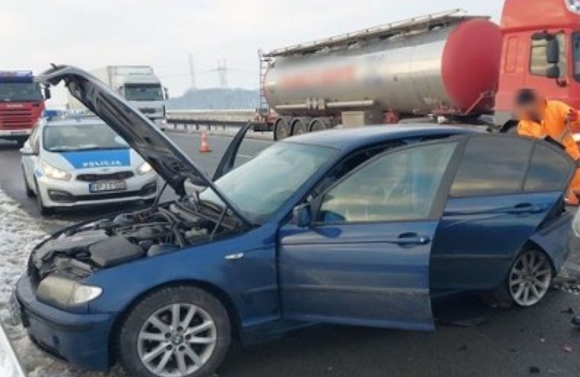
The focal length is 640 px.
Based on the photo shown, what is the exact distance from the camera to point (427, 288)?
389cm

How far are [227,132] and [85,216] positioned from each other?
23.4m

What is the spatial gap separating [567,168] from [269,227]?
2533 mm

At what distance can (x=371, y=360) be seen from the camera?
13.7 ft

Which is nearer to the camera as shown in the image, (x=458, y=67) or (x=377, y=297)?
(x=377, y=297)

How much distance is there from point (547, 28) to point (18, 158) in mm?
16459

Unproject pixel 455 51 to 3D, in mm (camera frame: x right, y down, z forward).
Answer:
(3344, -2766, 12913)

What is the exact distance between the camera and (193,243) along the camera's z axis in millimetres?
4127

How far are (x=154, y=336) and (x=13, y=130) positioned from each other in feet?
72.5

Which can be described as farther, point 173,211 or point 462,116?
point 462,116

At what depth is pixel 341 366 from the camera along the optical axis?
4.11m

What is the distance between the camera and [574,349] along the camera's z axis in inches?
163

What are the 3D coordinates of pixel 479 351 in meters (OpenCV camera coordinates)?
(1.28, 1.10, 4.23)

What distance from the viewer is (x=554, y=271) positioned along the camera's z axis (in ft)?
16.8

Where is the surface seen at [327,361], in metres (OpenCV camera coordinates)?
(0.25, 1.14, 4.19)

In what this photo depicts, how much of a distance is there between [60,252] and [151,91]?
29923mm

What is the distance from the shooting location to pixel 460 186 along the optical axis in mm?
4511

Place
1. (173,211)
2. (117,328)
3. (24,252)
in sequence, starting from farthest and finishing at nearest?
(24,252), (173,211), (117,328)

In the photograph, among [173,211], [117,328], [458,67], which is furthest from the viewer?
[458,67]

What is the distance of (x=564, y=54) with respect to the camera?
10436 millimetres

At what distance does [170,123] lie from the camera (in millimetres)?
39620

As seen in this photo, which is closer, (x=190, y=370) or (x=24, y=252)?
(x=190, y=370)

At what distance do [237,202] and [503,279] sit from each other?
2.04 m
